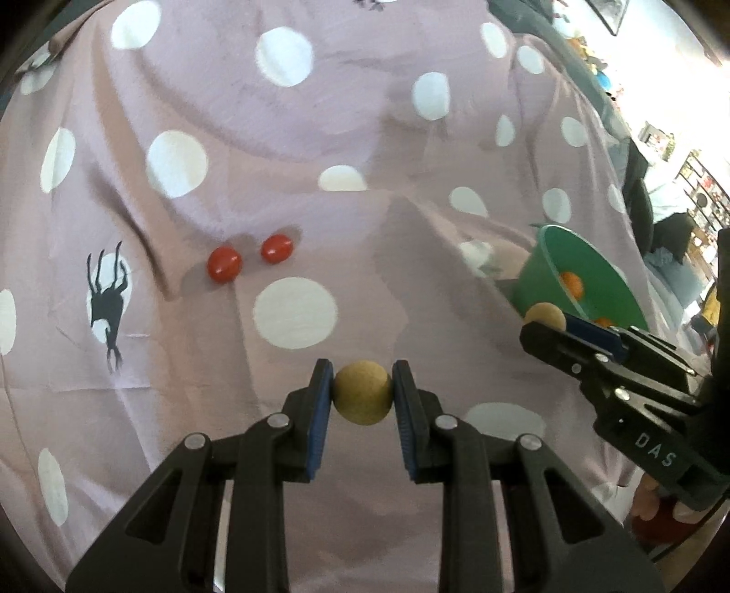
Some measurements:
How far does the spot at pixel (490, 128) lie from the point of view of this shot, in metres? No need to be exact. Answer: The camera is 0.38 m from the spot at pixel (490, 128).
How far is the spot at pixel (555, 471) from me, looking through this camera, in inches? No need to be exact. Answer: Around 2 in.
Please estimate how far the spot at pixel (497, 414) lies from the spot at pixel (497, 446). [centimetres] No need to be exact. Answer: Best guess: 13 cm.
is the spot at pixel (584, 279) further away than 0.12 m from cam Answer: Yes.
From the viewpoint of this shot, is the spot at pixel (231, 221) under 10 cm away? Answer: No.
